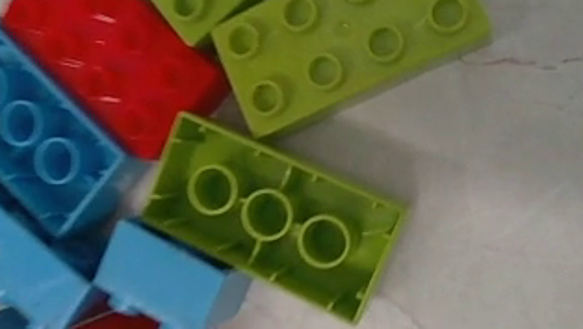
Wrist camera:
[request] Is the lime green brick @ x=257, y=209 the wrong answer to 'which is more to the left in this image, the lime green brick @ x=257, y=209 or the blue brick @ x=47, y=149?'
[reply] Yes.
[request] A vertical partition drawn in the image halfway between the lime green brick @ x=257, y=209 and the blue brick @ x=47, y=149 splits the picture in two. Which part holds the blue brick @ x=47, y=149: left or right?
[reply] Left.
